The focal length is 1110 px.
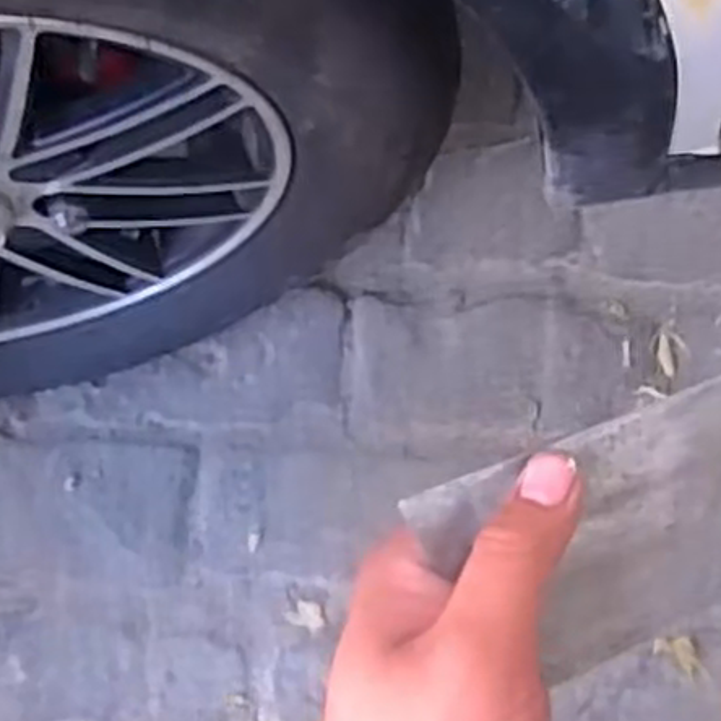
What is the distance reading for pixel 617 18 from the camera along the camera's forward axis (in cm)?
40.5

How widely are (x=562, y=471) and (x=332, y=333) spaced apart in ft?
1.912

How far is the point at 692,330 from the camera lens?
849 mm

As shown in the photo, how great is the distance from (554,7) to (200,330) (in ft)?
1.643

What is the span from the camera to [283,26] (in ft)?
1.675

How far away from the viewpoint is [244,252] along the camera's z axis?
30.16 inches

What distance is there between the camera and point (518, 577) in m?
0.294

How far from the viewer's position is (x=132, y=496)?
87.2 cm

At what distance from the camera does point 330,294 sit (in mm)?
901

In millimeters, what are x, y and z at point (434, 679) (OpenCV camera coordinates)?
(19, 82, 281)

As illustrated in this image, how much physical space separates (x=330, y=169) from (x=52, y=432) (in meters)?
0.357

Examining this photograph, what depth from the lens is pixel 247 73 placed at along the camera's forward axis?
56.1cm

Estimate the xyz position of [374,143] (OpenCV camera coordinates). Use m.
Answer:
(0.010, -0.121, 0.639)

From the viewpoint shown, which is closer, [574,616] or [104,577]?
[574,616]

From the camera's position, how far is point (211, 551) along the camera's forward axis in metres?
0.856

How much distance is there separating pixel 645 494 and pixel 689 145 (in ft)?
0.902

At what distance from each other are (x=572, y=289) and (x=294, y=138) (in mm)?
310

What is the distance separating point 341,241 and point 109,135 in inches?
7.64

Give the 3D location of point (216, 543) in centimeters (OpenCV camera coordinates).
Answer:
(-10.5, 13.8, 85.8)
